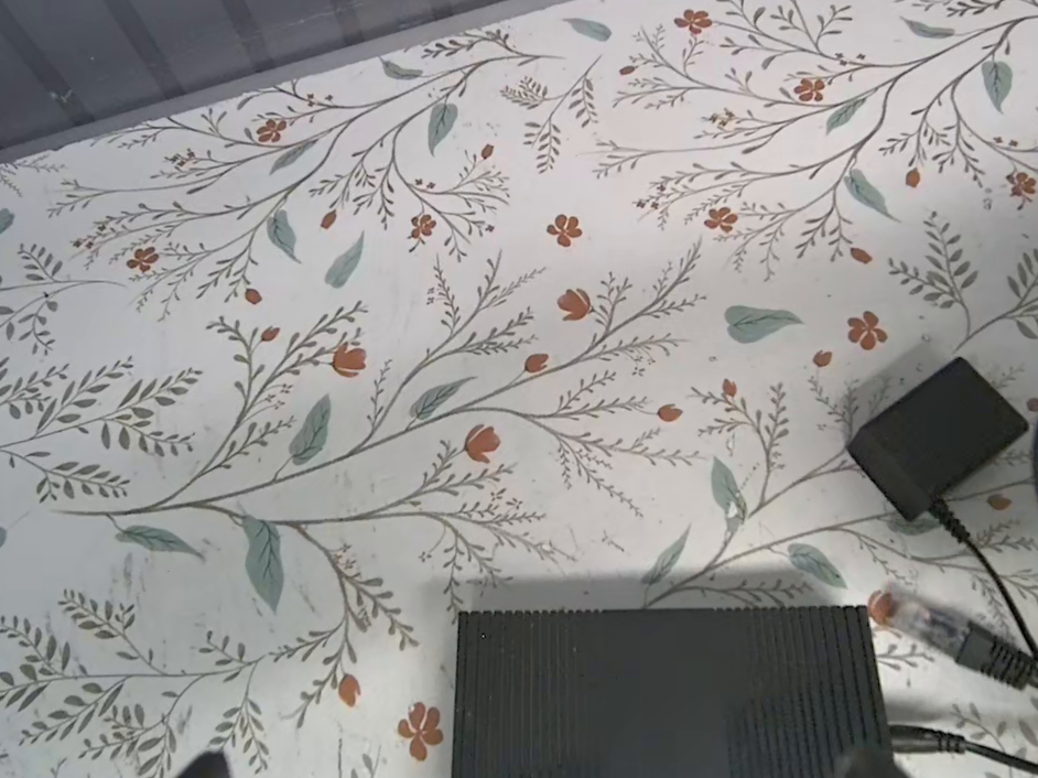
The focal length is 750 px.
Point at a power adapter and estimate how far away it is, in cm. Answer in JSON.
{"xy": [950, 421], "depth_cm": 27.6}
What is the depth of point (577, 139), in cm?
38.2
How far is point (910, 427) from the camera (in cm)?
27.6
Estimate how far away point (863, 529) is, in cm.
28.7
